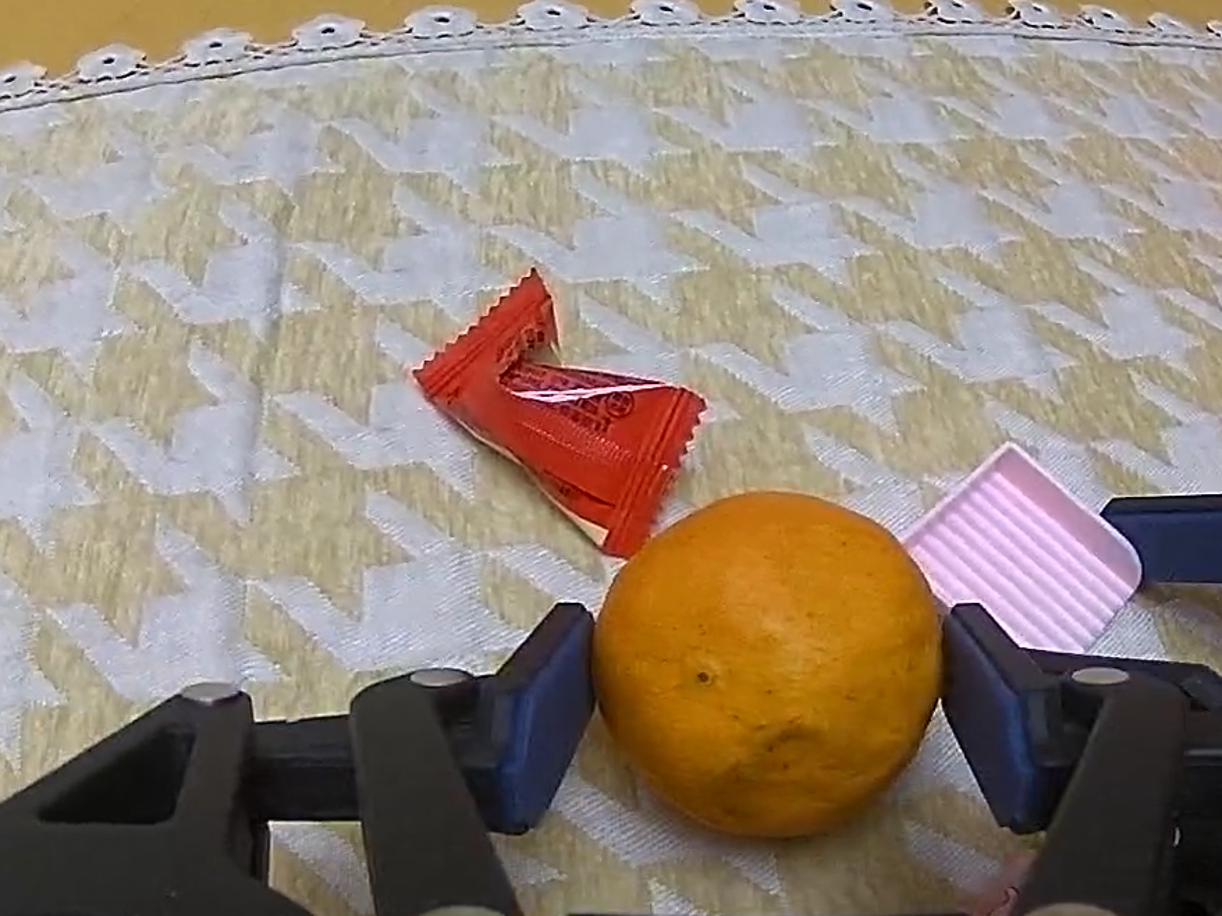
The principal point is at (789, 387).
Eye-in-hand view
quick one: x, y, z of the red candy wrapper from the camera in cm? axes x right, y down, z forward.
(-3.2, 1.1, 19.4)

